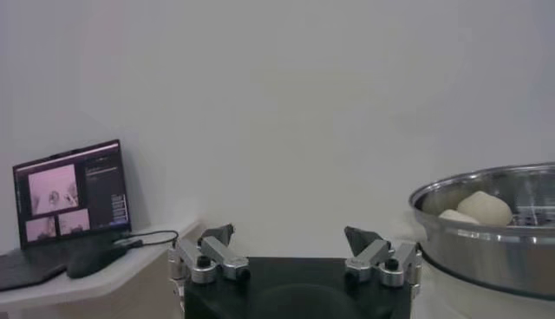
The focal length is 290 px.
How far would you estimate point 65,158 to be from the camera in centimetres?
80.9

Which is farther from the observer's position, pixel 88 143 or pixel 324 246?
pixel 88 143

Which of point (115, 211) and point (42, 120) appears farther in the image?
point (42, 120)

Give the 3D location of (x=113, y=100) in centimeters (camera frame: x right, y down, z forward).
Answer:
(-48.1, -17.3, 82.2)

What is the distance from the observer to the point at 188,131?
0.785 m

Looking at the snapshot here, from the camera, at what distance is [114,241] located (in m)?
0.645

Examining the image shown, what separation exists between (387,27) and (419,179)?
1.218 ft

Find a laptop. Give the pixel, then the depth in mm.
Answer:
[69, 195], 801 mm

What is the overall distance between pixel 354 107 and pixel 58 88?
0.867m

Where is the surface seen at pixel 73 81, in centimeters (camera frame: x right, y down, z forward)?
(-61.2, -23.7, 84.1)

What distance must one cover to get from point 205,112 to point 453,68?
0.620 meters

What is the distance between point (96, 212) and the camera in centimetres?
78.3

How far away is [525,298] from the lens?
290 mm

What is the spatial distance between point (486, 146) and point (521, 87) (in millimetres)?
143

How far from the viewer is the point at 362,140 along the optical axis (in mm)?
704

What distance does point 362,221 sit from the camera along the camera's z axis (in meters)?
0.716

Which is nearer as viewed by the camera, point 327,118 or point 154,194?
point 327,118

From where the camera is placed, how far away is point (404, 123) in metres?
0.683
